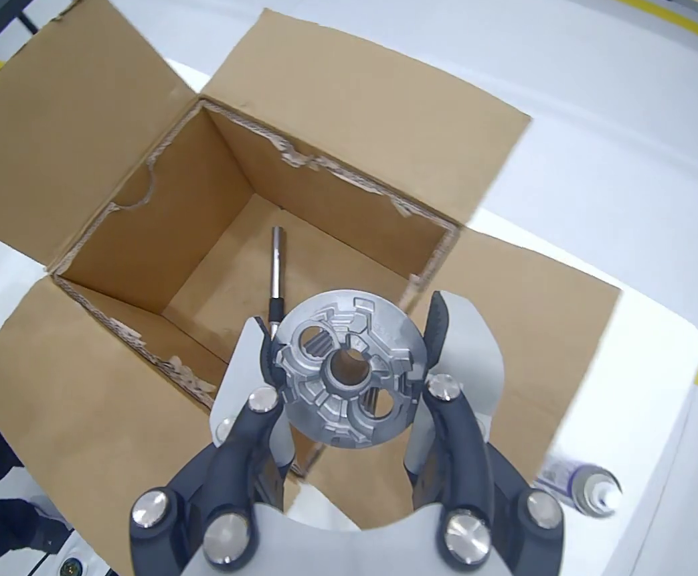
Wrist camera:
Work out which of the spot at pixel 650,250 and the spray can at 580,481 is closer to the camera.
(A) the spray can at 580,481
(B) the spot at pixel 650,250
A
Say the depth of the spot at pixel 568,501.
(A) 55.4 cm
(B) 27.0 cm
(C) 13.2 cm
B
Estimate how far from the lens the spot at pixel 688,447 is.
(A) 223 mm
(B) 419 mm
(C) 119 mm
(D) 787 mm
D
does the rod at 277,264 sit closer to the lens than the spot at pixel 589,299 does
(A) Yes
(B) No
B
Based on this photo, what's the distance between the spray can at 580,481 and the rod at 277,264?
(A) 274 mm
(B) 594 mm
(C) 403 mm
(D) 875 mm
C
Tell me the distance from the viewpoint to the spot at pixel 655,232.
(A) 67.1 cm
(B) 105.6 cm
B
